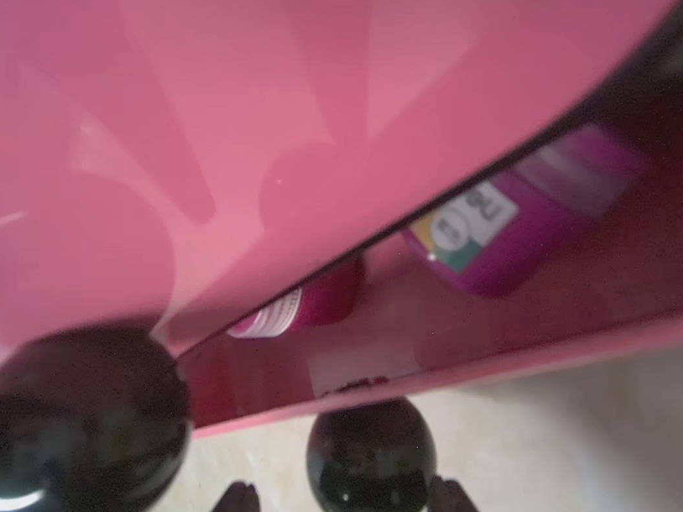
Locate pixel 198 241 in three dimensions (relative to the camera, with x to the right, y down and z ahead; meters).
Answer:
(-0.020, -0.002, 0.060)

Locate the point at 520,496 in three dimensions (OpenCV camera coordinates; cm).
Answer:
(4.5, 5.6, 11.1)

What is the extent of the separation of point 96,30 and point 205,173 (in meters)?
0.017

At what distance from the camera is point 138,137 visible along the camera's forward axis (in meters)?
0.045

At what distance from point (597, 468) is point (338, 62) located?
0.101m

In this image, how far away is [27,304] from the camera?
0.214 feet

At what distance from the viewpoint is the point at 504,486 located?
115mm

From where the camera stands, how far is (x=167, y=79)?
4.1 cm

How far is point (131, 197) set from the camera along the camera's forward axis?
5.1 cm

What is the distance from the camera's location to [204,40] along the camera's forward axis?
1.54 inches

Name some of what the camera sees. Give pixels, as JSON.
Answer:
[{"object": "bottom drawer", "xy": [607, 327]}]

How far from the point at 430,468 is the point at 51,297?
82mm

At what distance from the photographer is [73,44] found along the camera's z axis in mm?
38

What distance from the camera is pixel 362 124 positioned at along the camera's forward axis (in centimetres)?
4.8
